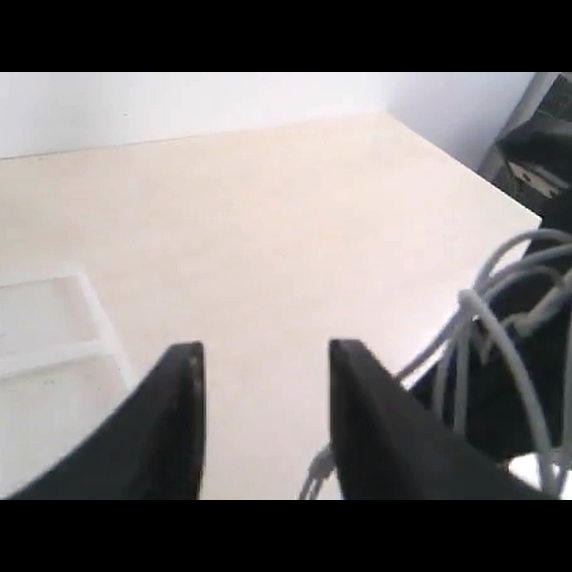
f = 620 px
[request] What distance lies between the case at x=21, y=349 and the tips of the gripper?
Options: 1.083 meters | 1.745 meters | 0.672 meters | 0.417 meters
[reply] 0.417 meters
